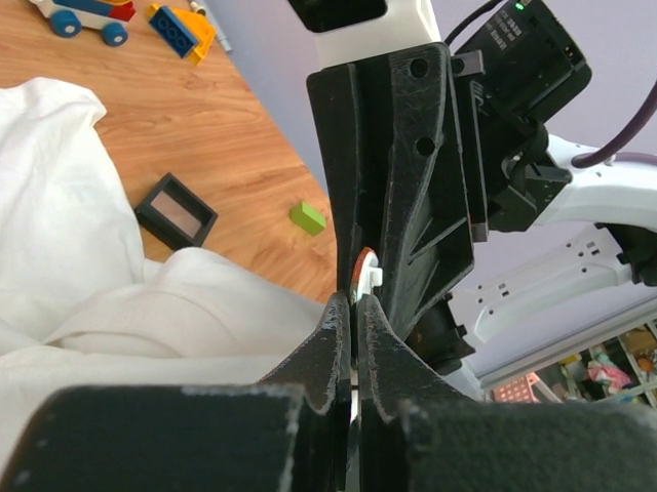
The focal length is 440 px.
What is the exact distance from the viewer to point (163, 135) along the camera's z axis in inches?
21.23

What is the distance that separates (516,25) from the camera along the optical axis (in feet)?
0.761

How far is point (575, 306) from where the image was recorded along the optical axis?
2.537ft

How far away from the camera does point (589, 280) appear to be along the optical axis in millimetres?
459

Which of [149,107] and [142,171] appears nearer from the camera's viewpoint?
[142,171]

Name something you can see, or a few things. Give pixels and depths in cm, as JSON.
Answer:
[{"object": "brooch", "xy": [362, 268], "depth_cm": 15.5}]

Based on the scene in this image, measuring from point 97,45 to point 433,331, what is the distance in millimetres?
517

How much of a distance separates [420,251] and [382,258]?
21 mm

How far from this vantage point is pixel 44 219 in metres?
0.365

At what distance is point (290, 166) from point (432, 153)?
598 mm

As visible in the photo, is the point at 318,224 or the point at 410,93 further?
the point at 318,224

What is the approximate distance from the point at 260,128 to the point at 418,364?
0.701 metres

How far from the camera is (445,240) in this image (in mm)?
199

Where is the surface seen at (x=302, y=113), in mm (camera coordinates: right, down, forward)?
(-48, -252, 848)

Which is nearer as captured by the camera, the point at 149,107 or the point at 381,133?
the point at 381,133

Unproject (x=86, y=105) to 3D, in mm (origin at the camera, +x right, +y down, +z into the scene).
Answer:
(-225, -132, 430)

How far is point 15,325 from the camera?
1.012ft

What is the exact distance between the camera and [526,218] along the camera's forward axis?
0.312 metres
